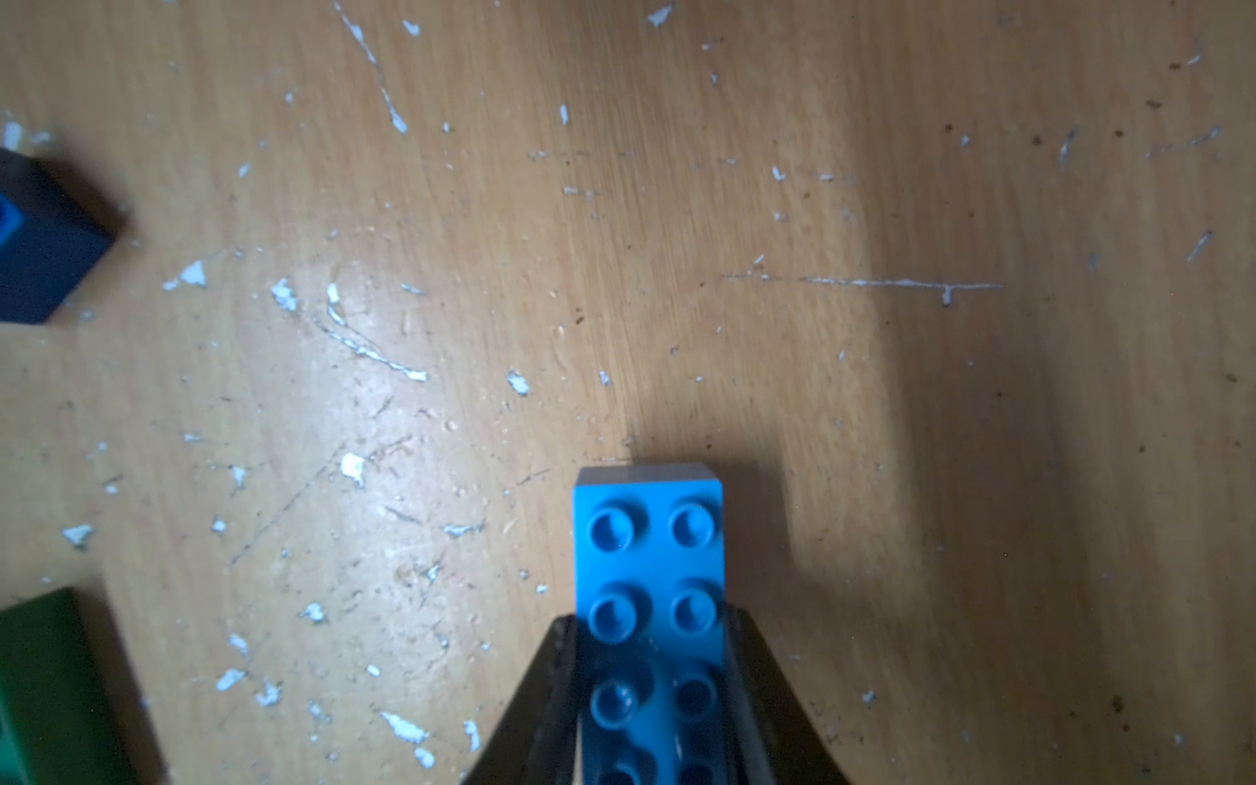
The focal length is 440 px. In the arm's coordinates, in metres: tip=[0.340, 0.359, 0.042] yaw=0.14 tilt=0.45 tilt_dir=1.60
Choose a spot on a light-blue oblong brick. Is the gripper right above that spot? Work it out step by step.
Light-blue oblong brick: at (649, 544)
Going straight down, the gripper lands at: (638, 640)
Error right in the picture ≈ 0.002 m
Error up in the picture ≈ 0.022 m
Picture right, in the arm's axes = (cos(yaw), sin(yaw)) = (cos(0.14), sin(0.14)) = (0.990, 0.140)
Picture up, in the arm's axes = (-sin(yaw), cos(yaw)) = (-0.140, 0.990)
Move = error right × picture right + error up × picture up = 0.002 × (0.990, 0.140) + 0.022 × (-0.140, 0.990) = (-0.001, 0.022) m
Goal = tip + move = (0.340, 0.359) + (-0.001, 0.022) = (0.339, 0.381) m
Distance to move = √((-0.001)² + 0.022²) = 0.022 m
Lined up (within 0.02 m)? 0.022 ≥ 0.02, so no
